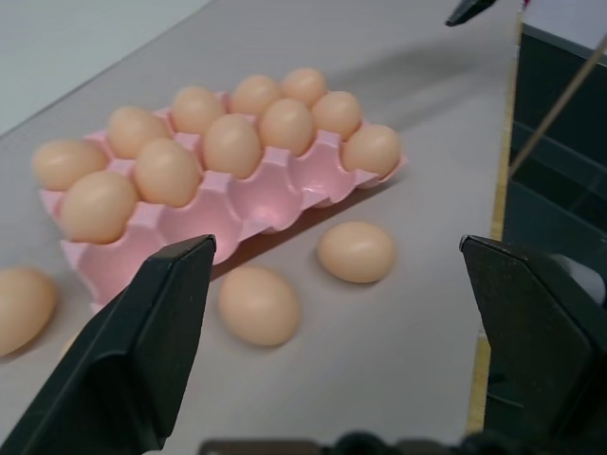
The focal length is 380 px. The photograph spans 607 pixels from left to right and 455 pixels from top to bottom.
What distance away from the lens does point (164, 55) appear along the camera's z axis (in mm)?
391

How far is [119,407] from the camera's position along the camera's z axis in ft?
0.201

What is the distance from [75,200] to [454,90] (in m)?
0.377

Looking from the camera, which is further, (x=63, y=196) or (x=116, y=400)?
(x=63, y=196)

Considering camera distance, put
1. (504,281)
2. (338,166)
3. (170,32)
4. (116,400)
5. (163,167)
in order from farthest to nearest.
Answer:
(170,32), (338,166), (163,167), (504,281), (116,400)

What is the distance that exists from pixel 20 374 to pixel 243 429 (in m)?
0.118

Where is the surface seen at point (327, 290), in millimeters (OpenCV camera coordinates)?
(15, 38, 233)

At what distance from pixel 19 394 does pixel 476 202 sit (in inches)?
12.60

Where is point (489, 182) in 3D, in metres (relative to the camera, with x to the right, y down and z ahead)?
(0.159, -0.040, 0.316)

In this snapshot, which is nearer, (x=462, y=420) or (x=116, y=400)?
(x=116, y=400)

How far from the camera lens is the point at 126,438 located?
64 mm

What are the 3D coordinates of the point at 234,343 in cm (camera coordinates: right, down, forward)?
(-3.8, 6.4, 20.7)

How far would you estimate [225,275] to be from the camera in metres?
0.234

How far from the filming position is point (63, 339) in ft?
0.655

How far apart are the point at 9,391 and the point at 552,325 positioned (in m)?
0.232

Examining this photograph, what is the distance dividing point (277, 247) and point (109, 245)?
10.1 cm

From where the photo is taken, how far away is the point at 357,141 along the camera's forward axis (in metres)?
0.263

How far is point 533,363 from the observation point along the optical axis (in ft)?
0.241

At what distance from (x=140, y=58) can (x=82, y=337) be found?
1.310 ft

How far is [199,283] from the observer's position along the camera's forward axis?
89 millimetres

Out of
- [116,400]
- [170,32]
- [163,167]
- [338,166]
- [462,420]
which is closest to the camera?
[116,400]

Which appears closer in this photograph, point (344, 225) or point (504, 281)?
point (504, 281)

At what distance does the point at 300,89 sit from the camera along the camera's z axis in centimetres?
30.0
